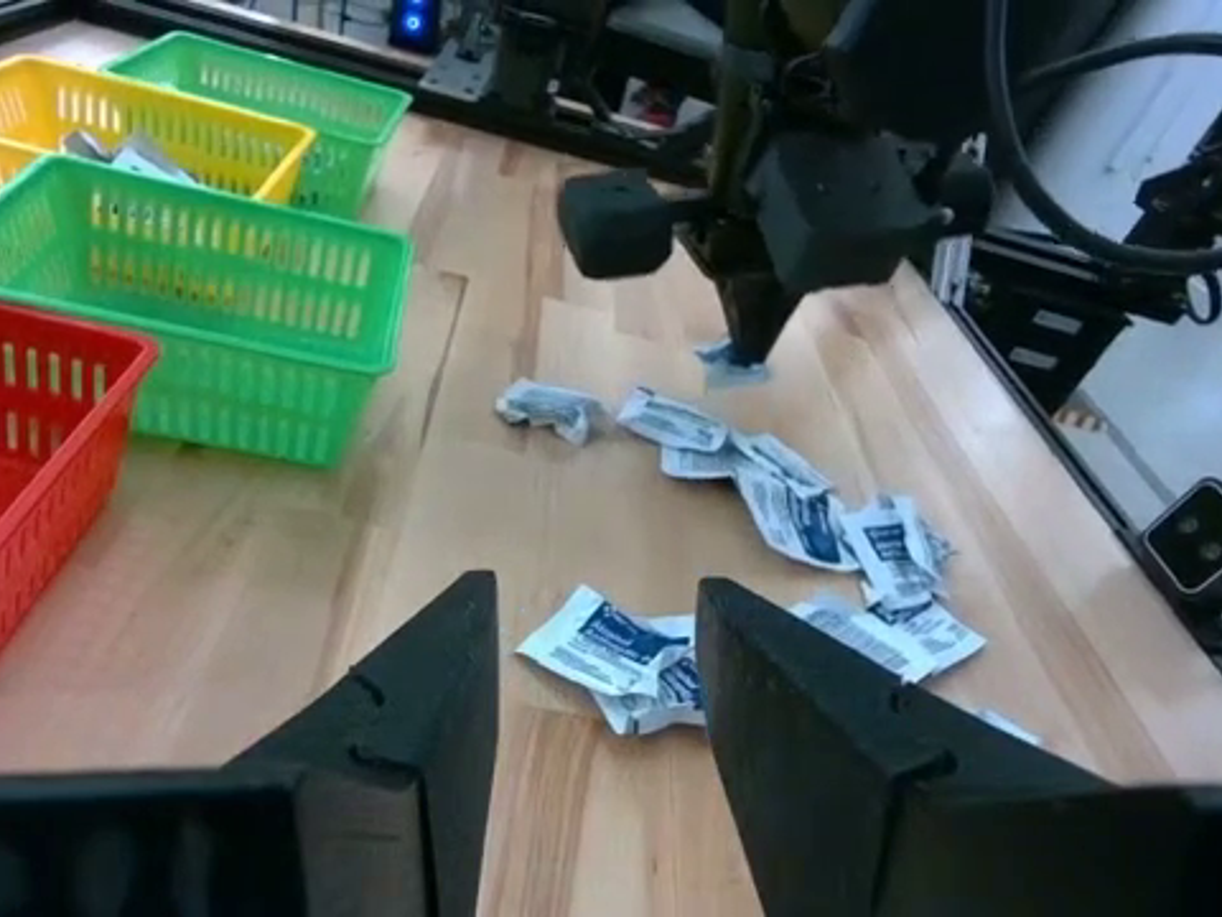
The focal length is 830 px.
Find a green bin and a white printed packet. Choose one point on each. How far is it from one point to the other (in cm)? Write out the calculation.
Green bin: pixel (260, 284), depth ≈ 37.6 cm
White printed packet: pixel (668, 421), depth ≈ 40.9 cm
Gap across the image ≈ 20.1 cm
Depth gap = 40.9 - 37.6 = 3.3 cm
Total distance = sqrt(gap across the image^2 + depth gap^2) = sqrt(20.1^2 + 3.3^2) = 20.4 cm
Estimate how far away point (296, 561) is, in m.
0.289
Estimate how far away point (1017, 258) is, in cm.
74.9
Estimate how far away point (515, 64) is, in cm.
69.2
